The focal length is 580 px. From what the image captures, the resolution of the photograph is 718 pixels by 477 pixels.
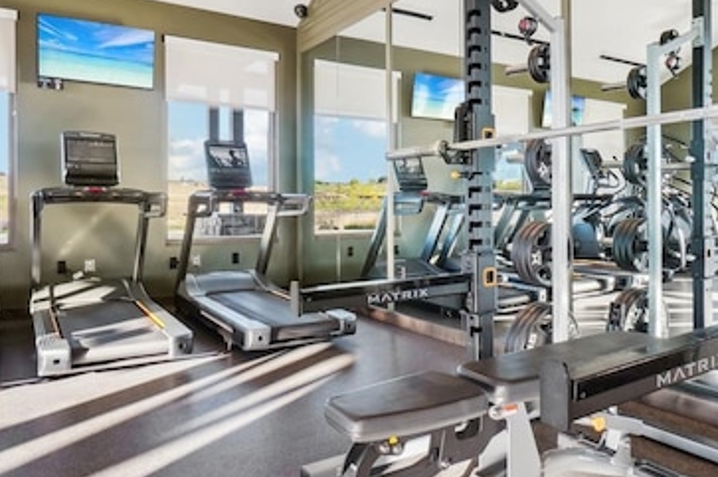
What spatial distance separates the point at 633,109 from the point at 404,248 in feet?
9.43

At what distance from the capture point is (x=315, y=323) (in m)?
4.49

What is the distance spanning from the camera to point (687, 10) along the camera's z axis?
2.99 metres

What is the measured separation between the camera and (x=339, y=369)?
12.8 feet

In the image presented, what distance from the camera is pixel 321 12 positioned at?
6409 millimetres

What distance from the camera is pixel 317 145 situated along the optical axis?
663 cm

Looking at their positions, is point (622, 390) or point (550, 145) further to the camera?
point (550, 145)

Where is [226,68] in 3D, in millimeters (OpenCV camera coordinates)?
(-1489, -1959, 6622)

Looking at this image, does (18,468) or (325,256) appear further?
(325,256)

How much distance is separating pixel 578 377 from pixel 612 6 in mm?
2908

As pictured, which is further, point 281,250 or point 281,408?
point 281,250

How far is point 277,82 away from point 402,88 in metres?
2.11

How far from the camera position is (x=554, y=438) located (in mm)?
2670

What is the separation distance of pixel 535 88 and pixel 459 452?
9.94 feet

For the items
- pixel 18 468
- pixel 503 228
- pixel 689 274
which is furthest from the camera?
pixel 503 228

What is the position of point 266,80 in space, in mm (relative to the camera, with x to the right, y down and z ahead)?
(-1079, -1894, 6849)

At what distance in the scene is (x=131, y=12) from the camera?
614 centimetres

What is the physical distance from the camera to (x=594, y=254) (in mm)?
4847

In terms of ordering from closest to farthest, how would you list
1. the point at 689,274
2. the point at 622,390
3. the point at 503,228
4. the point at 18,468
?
the point at 622,390, the point at 18,468, the point at 689,274, the point at 503,228

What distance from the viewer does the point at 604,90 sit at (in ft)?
10.9

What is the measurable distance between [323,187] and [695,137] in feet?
14.2

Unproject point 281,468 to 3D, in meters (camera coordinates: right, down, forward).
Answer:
(-0.31, 0.96, 2.52)

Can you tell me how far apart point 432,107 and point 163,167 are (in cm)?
301
